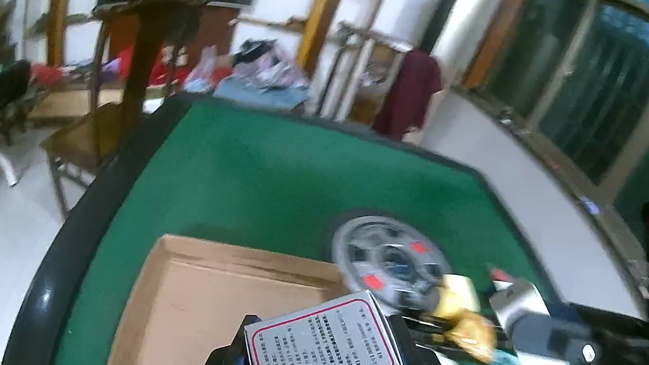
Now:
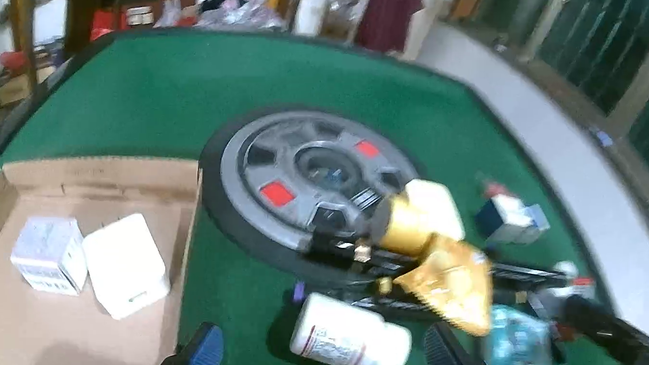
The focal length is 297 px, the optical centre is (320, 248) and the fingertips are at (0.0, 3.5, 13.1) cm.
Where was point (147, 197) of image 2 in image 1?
[296, 280]
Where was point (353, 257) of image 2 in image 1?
[419, 322]
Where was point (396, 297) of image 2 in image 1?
[441, 344]
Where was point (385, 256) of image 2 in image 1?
[436, 321]
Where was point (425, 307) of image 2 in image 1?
[456, 349]
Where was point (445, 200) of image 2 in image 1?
[468, 287]
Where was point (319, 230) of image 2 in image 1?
[400, 307]
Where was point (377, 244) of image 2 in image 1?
[432, 315]
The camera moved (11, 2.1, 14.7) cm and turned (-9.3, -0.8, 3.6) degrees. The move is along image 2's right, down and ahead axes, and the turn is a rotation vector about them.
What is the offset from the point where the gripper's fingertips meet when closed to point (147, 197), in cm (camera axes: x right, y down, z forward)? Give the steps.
In image 1: (296, 280)
Lens distortion: too large to triangulate
Estimated depth ≈ 19.6 cm
Right of the camera ≈ -13.2 cm
Down from the camera ≈ -3.9 cm
From the fingertips = (right, down, depth) − fingertips = (-13.2, -3.9, 19.6) − (0.0, 3.5, 13.1) = (-13.2, -7.4, 6.5) cm
Between the fingers? no
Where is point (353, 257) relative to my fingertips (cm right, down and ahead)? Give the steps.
In image 1: (419, 322)
Lens distortion: too large to triangulate
Estimated depth ≈ 20.1 cm
Right of the camera = (x − centre x) × depth / focal length = (353 − 320) × 20.1 / 297 = 2.2 cm
Down from the camera = (y − centre y) × depth / focal length = (257 − 248) × 20.1 / 297 = 0.6 cm
From the fingertips = (right, down, depth) − fingertips = (2.2, 0.6, 20.1) − (0.0, 3.5, 13.1) = (2.2, -2.9, 7.0) cm
Between the fingers? no
